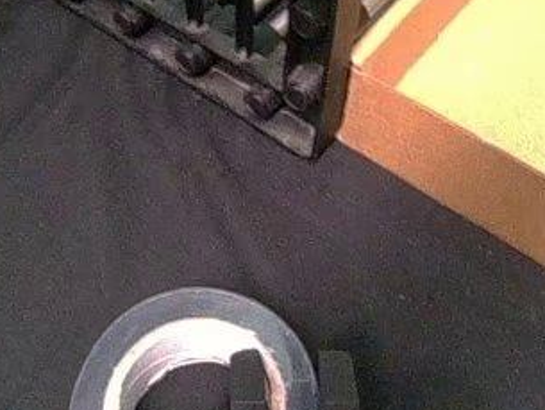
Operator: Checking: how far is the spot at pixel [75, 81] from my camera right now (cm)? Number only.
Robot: 25.8
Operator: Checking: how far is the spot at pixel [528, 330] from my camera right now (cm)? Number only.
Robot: 20.8
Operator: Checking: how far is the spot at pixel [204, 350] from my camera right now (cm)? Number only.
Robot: 19.2
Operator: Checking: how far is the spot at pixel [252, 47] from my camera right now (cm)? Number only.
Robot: 23.6
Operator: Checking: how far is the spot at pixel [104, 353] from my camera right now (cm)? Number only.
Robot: 18.7
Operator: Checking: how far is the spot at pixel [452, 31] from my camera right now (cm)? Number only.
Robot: 27.5
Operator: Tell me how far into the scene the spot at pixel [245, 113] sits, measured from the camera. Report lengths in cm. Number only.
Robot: 24.6
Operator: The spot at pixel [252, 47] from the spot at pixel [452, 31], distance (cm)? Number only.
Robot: 8.9
